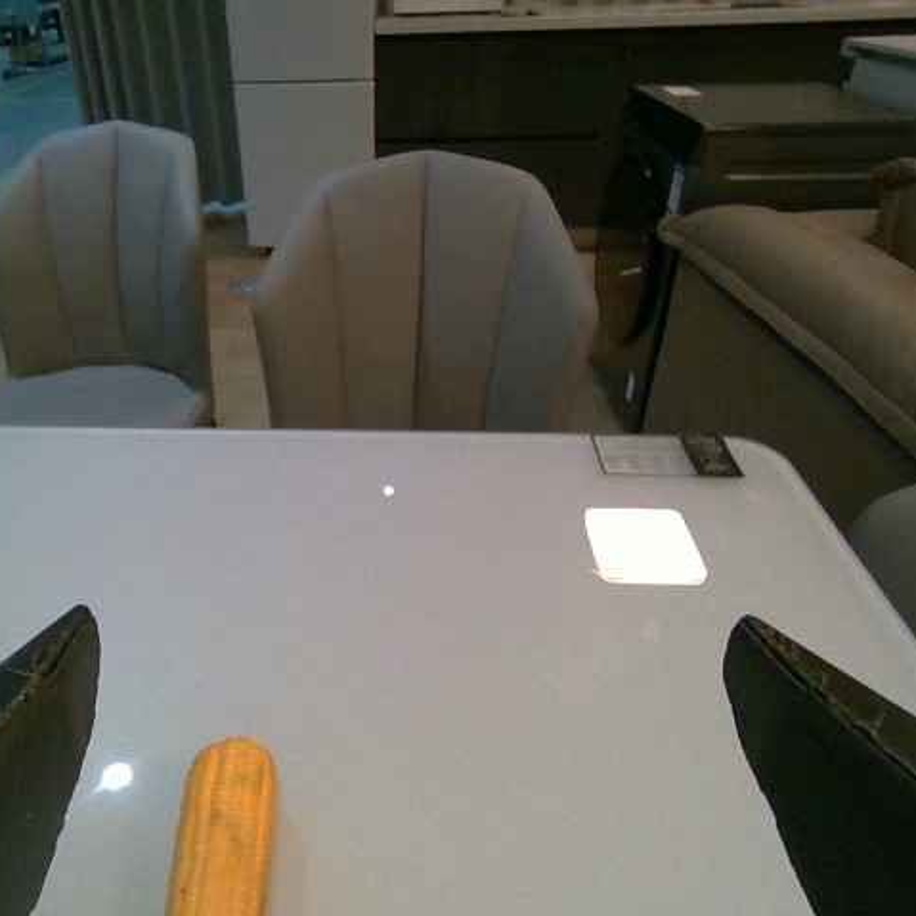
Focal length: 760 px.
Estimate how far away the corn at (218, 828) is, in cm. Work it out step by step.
Physical size ≈ 4.8 cm
Edges: (181, 824), (274, 835)
Size in pixels = √((274 - 181)² + (835 - 824)²) = 94 px
Depth = focal length × physical size / size in pixels = 760 × 4.8 / 94 = 38.8 cm
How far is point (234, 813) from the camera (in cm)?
39.2
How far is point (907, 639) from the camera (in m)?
0.578
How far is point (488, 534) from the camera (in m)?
0.693
